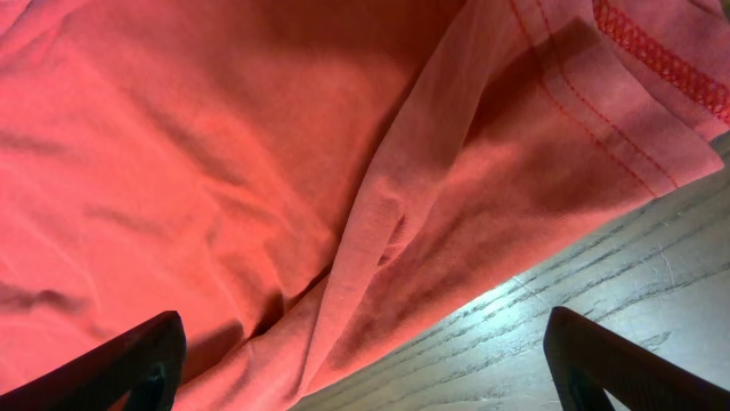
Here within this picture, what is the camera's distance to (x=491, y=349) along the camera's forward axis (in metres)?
0.17

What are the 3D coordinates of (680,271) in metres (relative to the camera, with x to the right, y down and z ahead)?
(0.117, 0.025, 0.134)

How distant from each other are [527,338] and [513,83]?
106mm

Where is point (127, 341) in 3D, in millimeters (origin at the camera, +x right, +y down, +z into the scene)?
(-48, 28, 75)

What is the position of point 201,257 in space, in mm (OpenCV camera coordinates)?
(-82, 27, 189)

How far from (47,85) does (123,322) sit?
0.14 m

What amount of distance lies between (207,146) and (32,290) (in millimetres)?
176

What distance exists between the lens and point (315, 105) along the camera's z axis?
0.485 feet

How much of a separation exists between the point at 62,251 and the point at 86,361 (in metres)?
0.20

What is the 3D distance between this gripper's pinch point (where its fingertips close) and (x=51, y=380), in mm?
62

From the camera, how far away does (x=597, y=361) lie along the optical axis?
0.07 metres

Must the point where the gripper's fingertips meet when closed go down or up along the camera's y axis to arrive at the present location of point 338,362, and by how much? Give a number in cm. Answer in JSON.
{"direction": "down", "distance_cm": 4.4}

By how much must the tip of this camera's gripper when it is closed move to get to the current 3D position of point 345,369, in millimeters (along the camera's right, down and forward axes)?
(-8, 48, 89)

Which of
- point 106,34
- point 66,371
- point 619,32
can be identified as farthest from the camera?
point 106,34

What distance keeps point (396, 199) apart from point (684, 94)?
9.7cm

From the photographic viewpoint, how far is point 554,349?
9.1 centimetres

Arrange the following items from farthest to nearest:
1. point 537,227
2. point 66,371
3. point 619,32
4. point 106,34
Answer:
point 106,34
point 537,227
point 619,32
point 66,371

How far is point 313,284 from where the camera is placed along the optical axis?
17.7 centimetres

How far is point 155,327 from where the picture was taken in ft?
0.28

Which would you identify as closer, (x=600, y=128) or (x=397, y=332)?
(x=600, y=128)

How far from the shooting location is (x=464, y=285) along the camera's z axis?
6.12 inches

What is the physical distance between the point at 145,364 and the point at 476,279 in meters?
0.12

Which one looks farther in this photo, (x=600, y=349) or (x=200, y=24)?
(x=200, y=24)

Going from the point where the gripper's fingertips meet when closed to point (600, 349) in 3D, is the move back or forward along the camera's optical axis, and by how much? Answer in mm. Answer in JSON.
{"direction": "back", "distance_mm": 21}

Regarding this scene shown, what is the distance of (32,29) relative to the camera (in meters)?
0.17

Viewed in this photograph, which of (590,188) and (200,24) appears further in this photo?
(200,24)

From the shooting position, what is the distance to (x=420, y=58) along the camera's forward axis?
0.435ft
